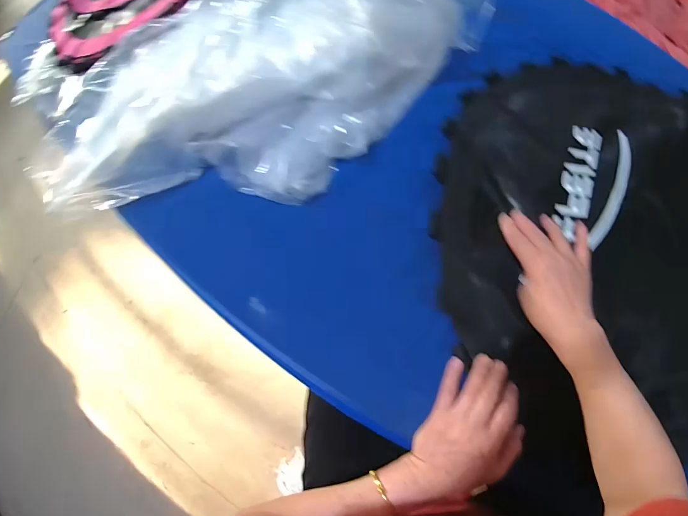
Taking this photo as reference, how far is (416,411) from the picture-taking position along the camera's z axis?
1.466 feet

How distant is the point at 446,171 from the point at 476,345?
231 millimetres

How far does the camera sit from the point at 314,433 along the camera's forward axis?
0.542 metres

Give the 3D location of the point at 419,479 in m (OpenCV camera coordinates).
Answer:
(0.069, 0.235, 0.358)

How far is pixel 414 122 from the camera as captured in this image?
1.735 feet

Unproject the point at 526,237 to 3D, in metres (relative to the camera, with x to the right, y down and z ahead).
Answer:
(0.215, -0.023, 0.426)

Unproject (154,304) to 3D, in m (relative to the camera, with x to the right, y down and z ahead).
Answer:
(-0.675, 0.167, 1.254)

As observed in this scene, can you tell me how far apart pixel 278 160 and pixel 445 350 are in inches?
12.21

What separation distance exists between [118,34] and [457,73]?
0.607 meters

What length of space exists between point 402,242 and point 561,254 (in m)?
0.191

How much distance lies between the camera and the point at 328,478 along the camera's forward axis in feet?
1.691

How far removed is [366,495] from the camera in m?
0.361

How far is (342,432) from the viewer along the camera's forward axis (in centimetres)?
51.7

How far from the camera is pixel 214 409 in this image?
3.645 ft

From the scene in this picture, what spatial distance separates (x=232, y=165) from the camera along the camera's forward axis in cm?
48.6

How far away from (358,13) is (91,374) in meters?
1.421

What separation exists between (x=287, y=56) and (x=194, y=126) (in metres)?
0.150

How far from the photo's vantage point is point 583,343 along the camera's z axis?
0.331 meters
